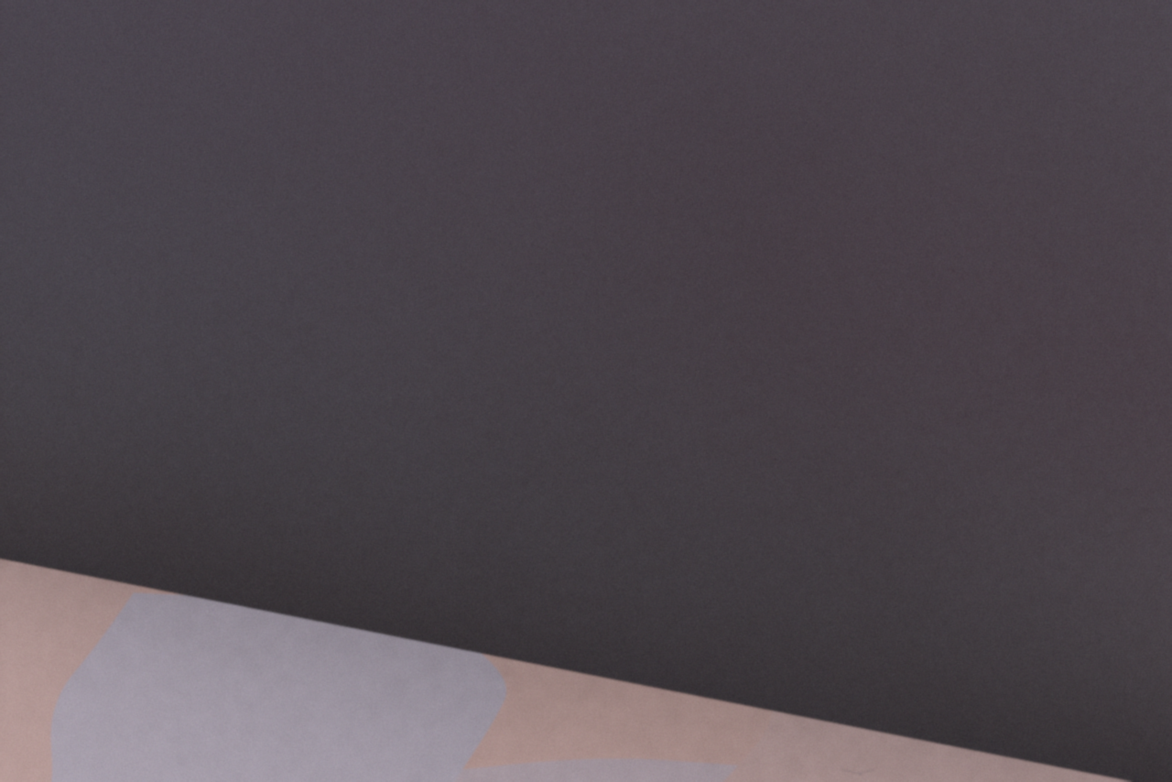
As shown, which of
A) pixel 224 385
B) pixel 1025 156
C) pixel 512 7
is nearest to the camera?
pixel 1025 156

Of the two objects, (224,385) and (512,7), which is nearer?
(512,7)

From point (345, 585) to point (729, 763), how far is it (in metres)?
0.089

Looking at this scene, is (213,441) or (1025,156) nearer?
(1025,156)

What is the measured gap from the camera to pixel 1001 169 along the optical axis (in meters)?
0.513

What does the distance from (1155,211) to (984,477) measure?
0.053 metres

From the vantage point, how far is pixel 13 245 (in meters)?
0.606

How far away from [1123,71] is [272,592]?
18.8cm

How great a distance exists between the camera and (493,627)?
1.897ft

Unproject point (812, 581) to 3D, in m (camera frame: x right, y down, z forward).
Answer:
(0.037, 0.031, 0.547)

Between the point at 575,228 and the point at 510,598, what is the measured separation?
0.222ft

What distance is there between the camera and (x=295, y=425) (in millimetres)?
587

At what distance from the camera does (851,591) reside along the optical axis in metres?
0.544

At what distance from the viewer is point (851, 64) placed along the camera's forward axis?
20.49 inches

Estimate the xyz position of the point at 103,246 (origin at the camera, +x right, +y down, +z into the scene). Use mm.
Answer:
(-86, -26, 597)

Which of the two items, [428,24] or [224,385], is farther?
[224,385]

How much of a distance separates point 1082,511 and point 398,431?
0.123m

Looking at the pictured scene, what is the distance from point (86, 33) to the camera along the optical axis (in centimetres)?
58.7

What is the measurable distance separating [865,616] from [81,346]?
0.510 ft

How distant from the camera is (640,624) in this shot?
56.4 centimetres

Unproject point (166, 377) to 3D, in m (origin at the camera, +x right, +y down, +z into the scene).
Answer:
(-0.075, -0.002, 0.597)

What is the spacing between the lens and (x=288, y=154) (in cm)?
57.3

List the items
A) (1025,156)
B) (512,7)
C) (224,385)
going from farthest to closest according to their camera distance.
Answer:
(224,385), (512,7), (1025,156)
